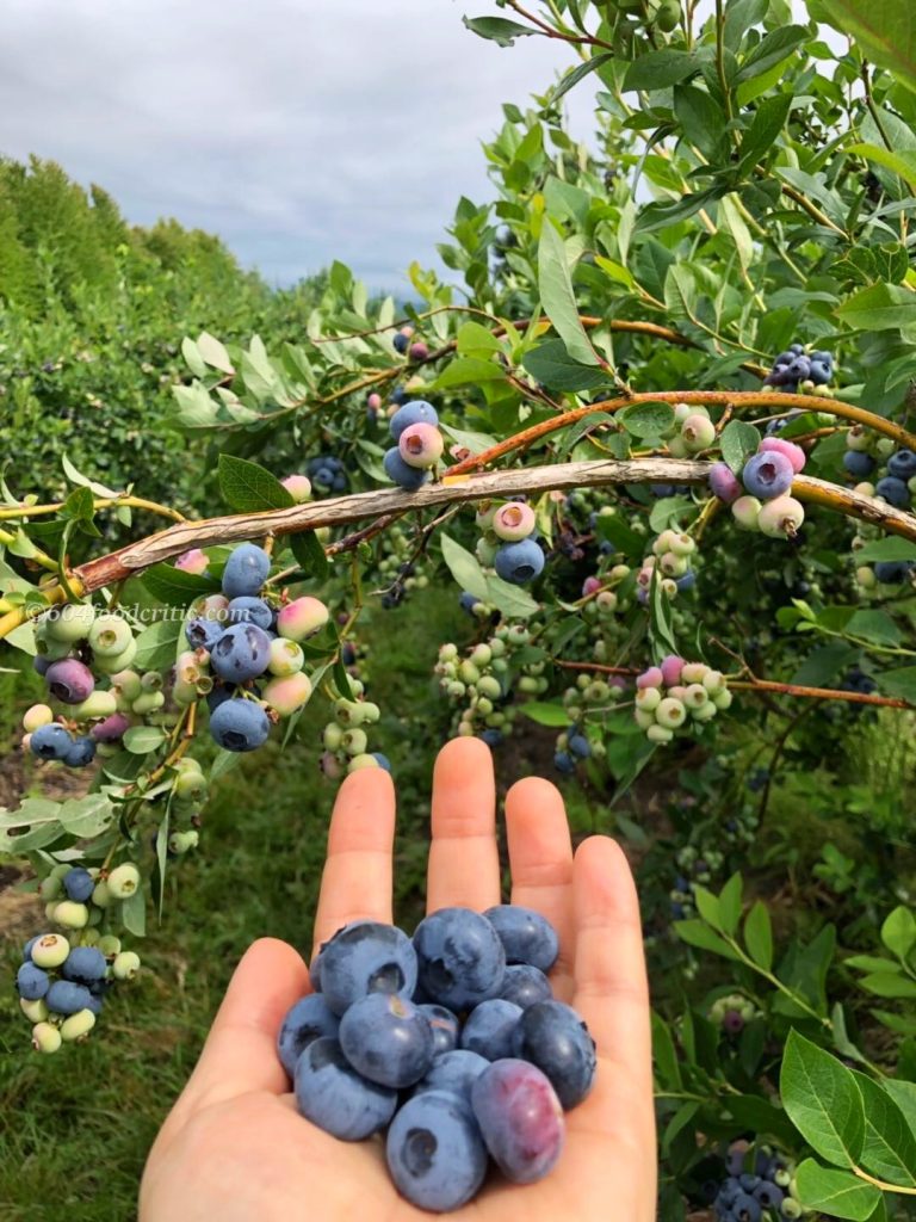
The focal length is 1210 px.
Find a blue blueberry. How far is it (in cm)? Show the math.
Pixel: (519, 1119)
Opposite edges: (501, 1061), (537, 1179)
Apparent size = √((537 − 501)² + (1179 − 1061)²) = 123 px
True size ≈ 1.9 cm
Distance = focal length × true size / apparent size = 1210 × 1.9 / 123 = 18.7 cm
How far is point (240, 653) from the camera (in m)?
0.172
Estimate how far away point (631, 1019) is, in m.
0.226
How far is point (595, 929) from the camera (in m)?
0.236
